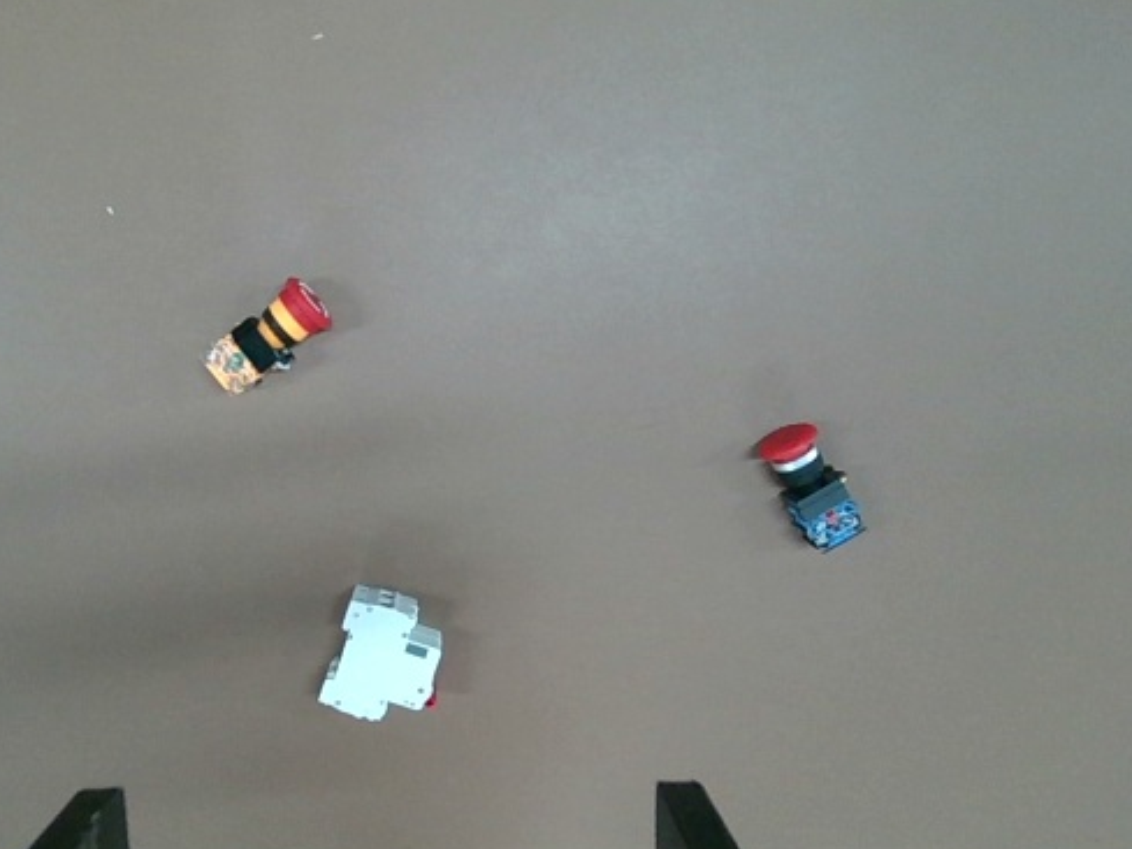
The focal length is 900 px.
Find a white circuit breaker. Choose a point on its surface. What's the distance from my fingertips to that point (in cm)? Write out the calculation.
Where the fingertips would meet: at (391, 801), depth ≈ 16.4 cm
White circuit breaker: at (386, 666), depth ≈ 57.4 cm
Ahead = object depth - fingertip depth = 57.4 - 16.4 = 41.0 cm
Right of the fingertips ≈ -3.0 cm
Down from the fingertips ≈ 6.3 cm
Distance = √(ahead² + right² + down²) = √(41.0² + (-3.0)² + 6.3²) = 41.6 cm
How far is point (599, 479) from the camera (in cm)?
58.8
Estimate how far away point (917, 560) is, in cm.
59.8
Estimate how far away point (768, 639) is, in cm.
60.8
